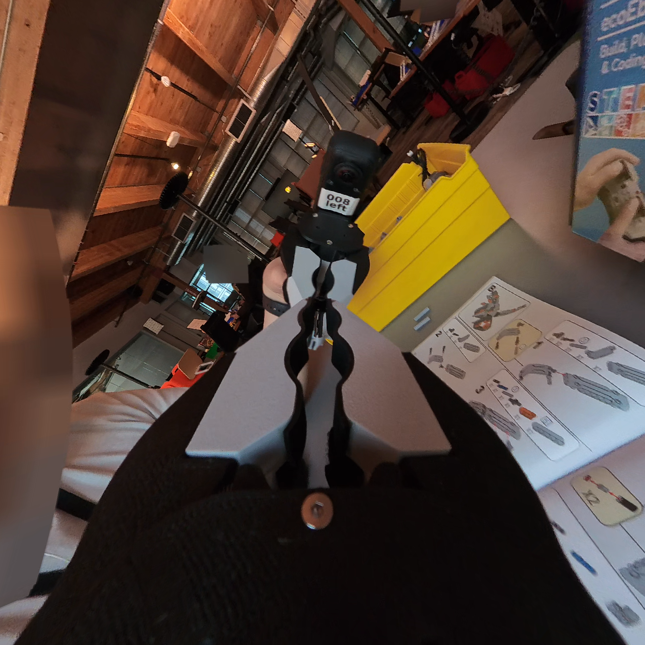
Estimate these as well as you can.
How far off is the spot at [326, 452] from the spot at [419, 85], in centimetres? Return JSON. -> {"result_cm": 502.1}
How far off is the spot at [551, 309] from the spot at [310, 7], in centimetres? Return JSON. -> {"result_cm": 724.1}
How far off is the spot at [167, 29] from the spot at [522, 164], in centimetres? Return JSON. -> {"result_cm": 510.9}
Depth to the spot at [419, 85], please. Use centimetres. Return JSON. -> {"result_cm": 374.4}
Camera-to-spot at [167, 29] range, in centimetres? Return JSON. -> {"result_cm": 339.7}
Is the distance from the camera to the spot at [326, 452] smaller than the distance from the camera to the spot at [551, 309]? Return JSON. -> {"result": false}
